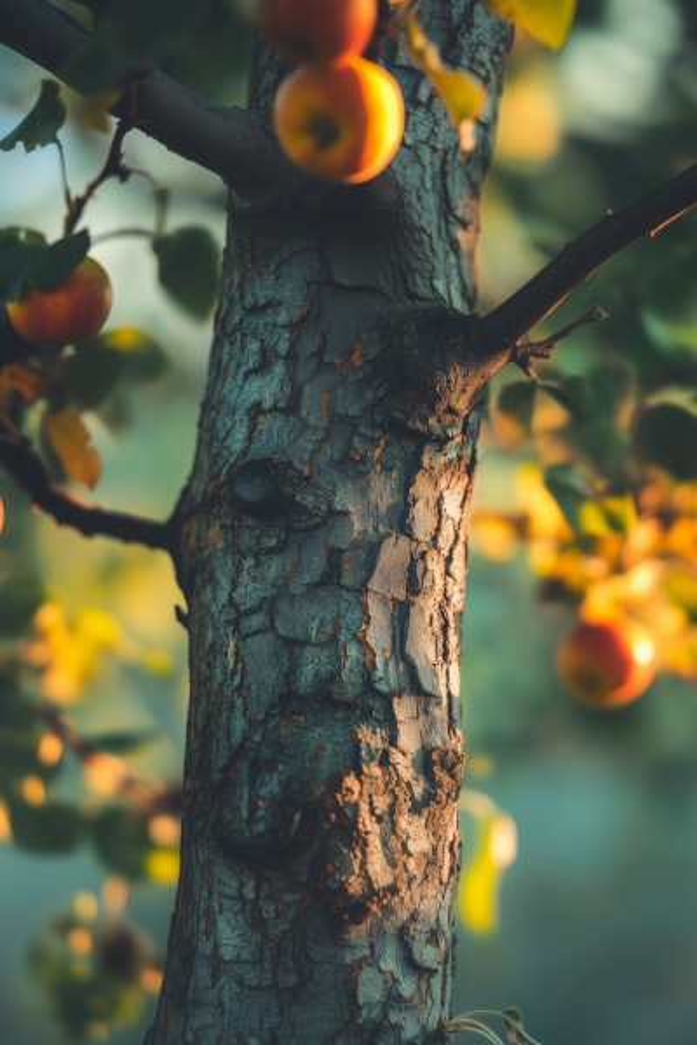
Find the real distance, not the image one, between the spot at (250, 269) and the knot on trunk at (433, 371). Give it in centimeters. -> 11.7
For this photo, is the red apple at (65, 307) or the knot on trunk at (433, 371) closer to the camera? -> knot on trunk
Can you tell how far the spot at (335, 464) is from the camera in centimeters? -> 44.9
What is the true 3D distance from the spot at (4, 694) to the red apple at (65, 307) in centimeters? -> 37.5
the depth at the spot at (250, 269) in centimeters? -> 48.7
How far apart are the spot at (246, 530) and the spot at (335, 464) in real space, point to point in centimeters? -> 5.4
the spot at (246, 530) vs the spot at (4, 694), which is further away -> spot at (4, 694)
